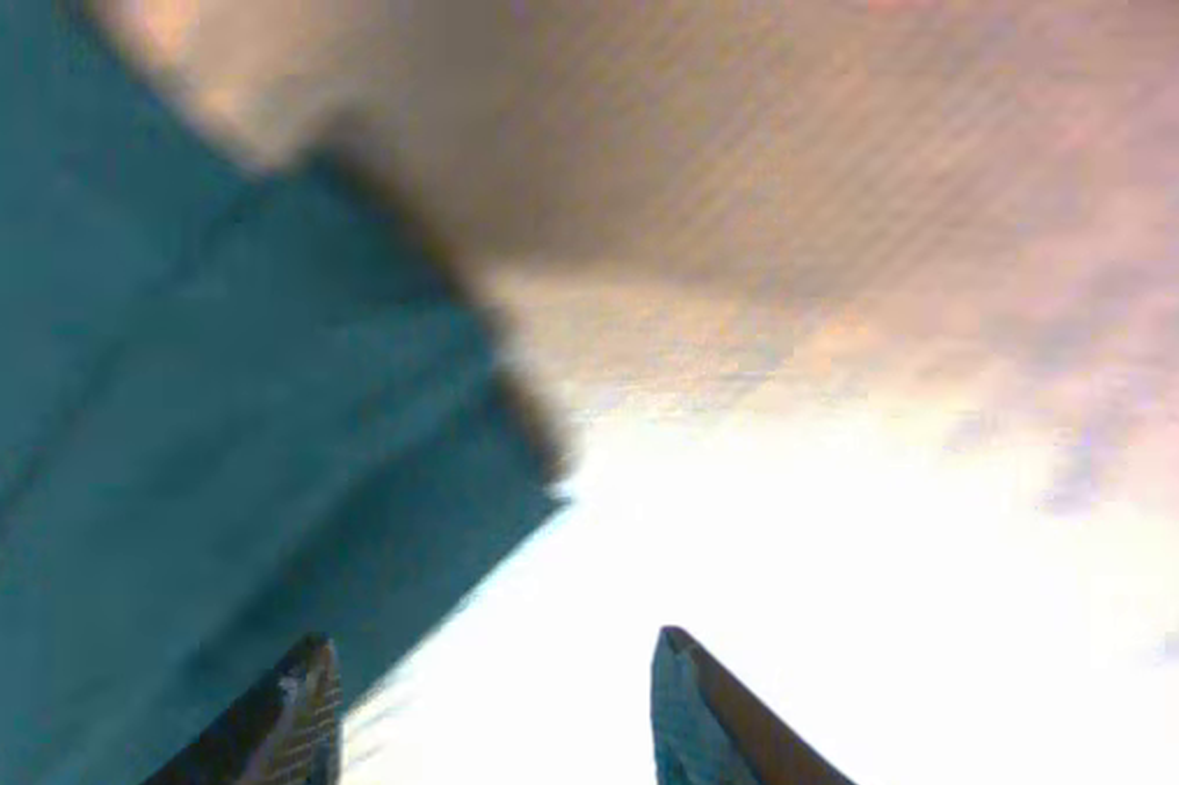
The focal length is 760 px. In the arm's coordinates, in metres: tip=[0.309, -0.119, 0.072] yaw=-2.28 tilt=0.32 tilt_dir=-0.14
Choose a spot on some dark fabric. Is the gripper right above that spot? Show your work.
Dark fabric: at (142, 454)
Where the gripper would land: (554, 507)
Error right in the image ≈ -0.107 m
Error up in the image ≈ 0.008 m
Image right, in the arm's axes = (cos(yaw), sin(yaw)) = (cos(-2.28), sin(-2.28)) = (-0.651, -0.759)
Image up, in the arm's axes = (-sin(yaw), cos(yaw)) = (0.759, -0.651)
Move = error right · image right + error up · image up = -0.107 · (-0.651, -0.759) + 0.008 · (0.759, -0.651) = (0.076, 0.076) m
New position = tip + move = (0.309, -0.119) + (0.076, 0.076) = (0.385, -0.043) m
Length of the move = √(0.076² + 0.076²) = 0.107 m
Lined up (within 0.02 m)? 0.107 ≥ 0.02, so no
